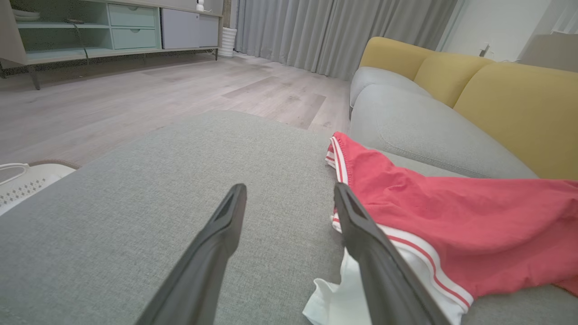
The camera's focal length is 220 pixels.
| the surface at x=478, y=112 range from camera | 45 inches |
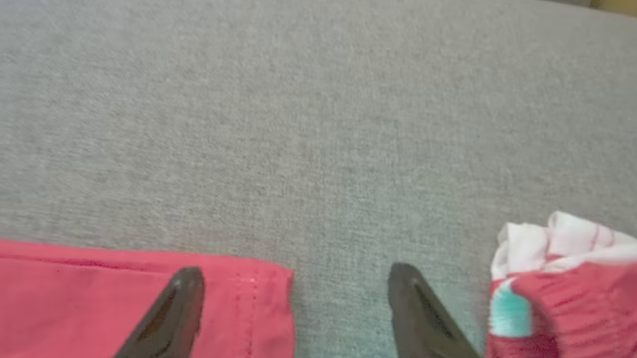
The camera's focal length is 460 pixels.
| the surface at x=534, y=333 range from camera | 5 inches |
